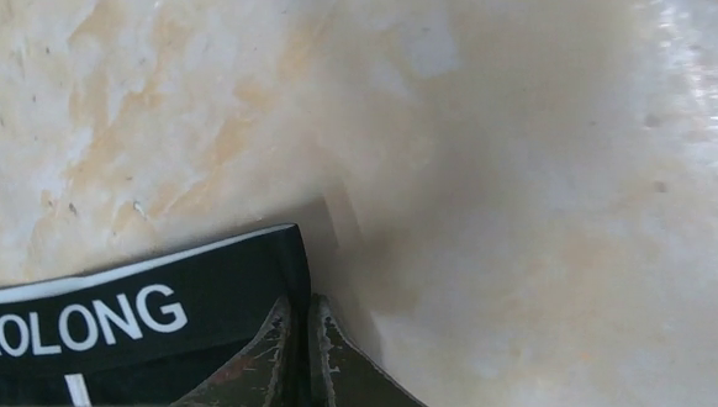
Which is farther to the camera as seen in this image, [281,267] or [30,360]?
[30,360]

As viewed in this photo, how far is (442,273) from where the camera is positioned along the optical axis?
0.466 ft

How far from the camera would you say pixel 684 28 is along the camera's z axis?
4.47 inches

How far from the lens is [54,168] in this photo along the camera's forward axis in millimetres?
179

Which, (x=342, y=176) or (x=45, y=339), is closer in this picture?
(x=342, y=176)

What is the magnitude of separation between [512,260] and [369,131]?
4.9cm

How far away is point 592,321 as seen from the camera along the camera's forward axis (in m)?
0.132

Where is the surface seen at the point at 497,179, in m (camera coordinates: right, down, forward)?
(0.033, -0.006, 0.132)

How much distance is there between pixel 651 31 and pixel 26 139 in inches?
7.44

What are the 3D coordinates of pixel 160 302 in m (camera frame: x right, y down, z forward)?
(-0.068, 0.034, 0.177)

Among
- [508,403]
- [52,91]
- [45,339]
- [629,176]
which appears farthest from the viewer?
[45,339]

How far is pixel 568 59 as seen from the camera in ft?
0.398

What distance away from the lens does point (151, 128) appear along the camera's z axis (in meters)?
0.162

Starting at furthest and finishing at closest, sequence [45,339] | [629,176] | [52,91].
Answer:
[45,339]
[52,91]
[629,176]

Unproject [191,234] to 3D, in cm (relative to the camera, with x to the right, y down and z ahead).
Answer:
(-5.3, 1.0, 16.6)

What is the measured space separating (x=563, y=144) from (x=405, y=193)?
0.128ft

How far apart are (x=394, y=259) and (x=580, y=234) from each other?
1.83 inches

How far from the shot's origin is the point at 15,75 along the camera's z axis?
0.175 metres

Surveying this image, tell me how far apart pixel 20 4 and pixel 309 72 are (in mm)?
104

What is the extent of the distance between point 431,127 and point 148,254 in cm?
10.3

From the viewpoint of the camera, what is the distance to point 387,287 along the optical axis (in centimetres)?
14.8

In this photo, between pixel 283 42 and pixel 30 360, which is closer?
pixel 283 42

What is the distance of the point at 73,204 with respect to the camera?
0.589ft
